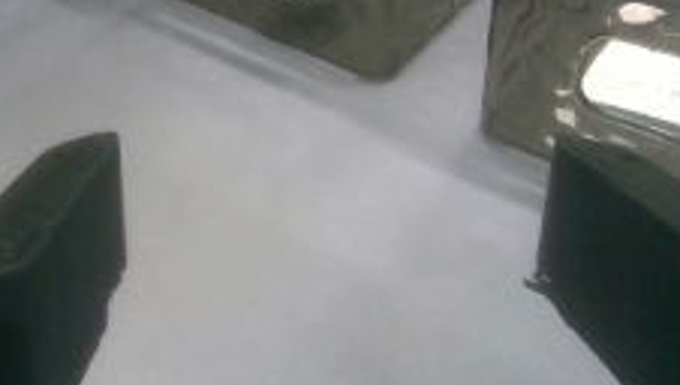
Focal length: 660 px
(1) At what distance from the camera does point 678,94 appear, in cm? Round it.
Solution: From where the picture was taken, point 678,94 is about 25 cm away.
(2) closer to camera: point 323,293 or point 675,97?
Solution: Checking point 323,293 against point 675,97, the one with less depth is point 323,293.
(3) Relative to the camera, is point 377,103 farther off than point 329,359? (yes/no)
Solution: yes
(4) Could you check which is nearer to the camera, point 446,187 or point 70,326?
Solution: Of point 446,187 and point 70,326, the shallower in depth is point 70,326.
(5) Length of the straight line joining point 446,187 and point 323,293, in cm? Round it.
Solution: The vector from point 446,187 to point 323,293 has a length of 6 cm.
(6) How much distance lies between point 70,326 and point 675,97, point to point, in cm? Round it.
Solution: Point 675,97 lies at a distance from point 70,326 of about 24 cm.
